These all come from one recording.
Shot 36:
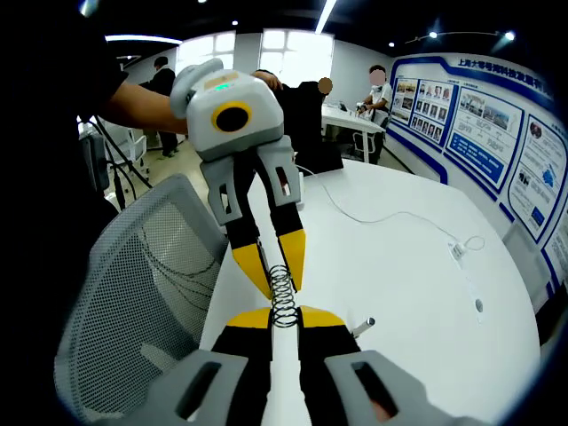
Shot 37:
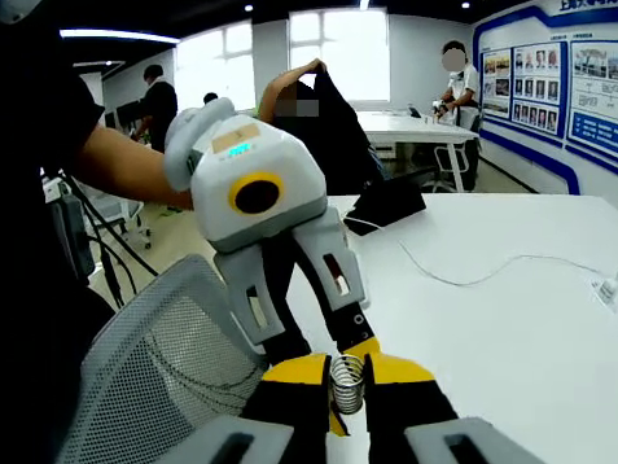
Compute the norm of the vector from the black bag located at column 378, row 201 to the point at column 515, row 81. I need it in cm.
358 centimetres
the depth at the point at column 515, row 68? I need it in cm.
228 centimetres
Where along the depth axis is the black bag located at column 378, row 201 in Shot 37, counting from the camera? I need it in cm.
58 centimetres
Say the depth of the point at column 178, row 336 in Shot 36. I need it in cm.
22 centimetres
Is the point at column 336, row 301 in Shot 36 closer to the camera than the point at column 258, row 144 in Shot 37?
No
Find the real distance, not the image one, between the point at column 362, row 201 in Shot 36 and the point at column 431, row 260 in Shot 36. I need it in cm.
26 centimetres
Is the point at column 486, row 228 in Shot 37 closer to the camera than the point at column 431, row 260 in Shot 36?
No
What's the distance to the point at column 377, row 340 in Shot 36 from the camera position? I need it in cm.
22 centimetres
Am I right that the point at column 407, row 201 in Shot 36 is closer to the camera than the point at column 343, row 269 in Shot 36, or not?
No
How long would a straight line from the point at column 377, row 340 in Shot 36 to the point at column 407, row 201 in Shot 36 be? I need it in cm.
50 centimetres
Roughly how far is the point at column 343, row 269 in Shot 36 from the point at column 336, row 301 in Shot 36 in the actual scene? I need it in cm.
7 centimetres
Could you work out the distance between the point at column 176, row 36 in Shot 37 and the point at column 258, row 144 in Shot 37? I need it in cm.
594 centimetres
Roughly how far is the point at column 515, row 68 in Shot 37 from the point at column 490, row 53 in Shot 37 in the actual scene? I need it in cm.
77 centimetres
